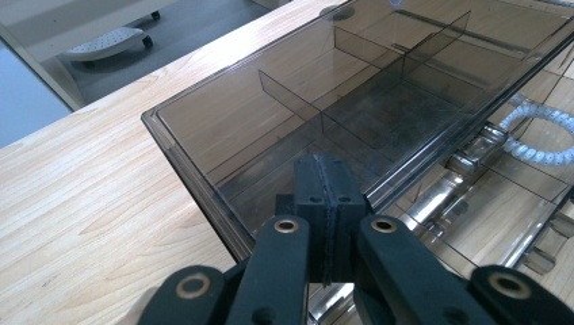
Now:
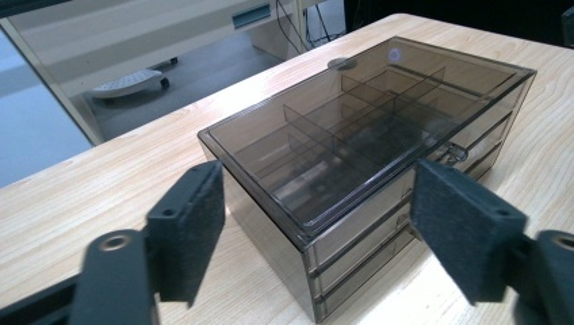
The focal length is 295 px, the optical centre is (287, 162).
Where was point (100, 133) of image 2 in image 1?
[83, 101]
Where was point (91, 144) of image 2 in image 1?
[72, 113]
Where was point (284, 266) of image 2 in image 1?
hidden
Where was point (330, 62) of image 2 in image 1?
[323, 11]
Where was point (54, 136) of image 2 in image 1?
[30, 105]
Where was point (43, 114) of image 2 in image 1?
[14, 82]
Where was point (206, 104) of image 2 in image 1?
[177, 69]
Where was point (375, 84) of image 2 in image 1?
[378, 37]
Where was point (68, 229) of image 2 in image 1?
[15, 228]
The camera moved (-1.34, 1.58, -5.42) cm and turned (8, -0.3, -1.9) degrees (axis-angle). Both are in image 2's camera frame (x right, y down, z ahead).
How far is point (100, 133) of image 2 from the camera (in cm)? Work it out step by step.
Same point in image 1: (83, 101)
Lens distortion: small
Without the rotation = (83, 101) rotated by (-8, 0.3, 1.9) degrees = (91, 137)
Parallax in x = 91 - 100 = -9 px, too small to triangulate
Depth by eye: about 140.6 cm
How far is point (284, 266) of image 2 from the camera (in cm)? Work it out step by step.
Same point in image 1: hidden, so can't triangulate
Depth by eye: about 19.0 cm
